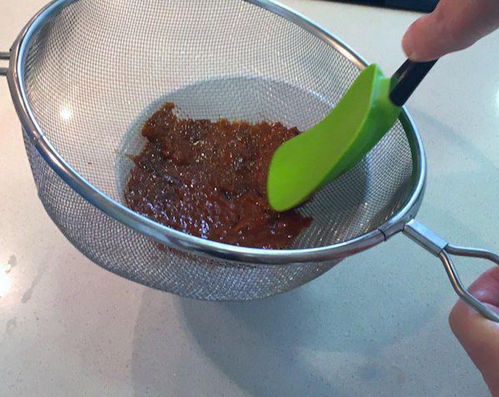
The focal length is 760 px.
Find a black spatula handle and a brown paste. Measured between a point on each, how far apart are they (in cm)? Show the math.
Black spatula handle: at (408, 80), depth ≈ 36.6 cm
Brown paste: at (211, 179), depth ≈ 45.1 cm
Difference in the image plane ≈ 10.9 cm
Depth difference = 45.1 − 36.6 = 8.5 cm
Distance = √(difference in the image plane² + depth difference²) = √(10.9² + 8.5²) = 13.8 cm
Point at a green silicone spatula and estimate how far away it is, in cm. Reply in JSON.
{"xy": [342, 135], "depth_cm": 40.2}
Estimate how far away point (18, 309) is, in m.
0.413
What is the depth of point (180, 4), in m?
0.500
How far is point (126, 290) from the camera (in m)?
0.426
